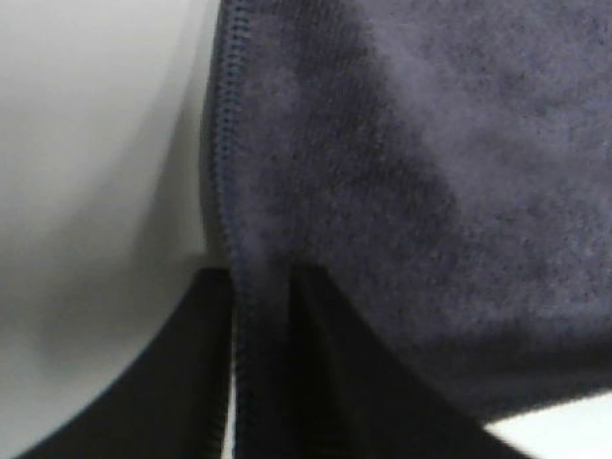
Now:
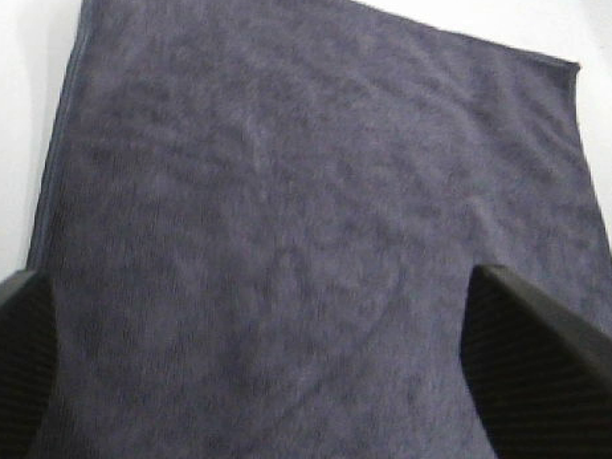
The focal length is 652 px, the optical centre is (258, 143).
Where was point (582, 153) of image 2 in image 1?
out of view
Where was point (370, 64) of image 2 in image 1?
out of view
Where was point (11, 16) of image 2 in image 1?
out of view
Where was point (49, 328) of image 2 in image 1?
on the gripper
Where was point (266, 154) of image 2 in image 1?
out of view
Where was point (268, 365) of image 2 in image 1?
[598, 11]
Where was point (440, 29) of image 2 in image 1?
out of view
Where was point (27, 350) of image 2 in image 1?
on the gripper
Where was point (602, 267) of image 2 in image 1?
out of view
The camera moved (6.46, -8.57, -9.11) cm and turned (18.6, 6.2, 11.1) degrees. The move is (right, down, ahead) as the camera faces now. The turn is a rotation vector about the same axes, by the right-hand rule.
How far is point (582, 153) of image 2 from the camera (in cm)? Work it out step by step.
Match in image 1: out of view, so can't triangulate
Depth ~ 43.8 cm
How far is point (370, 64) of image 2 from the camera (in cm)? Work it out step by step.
Match in image 1: out of view, so can't triangulate
Depth ~ 38.6 cm
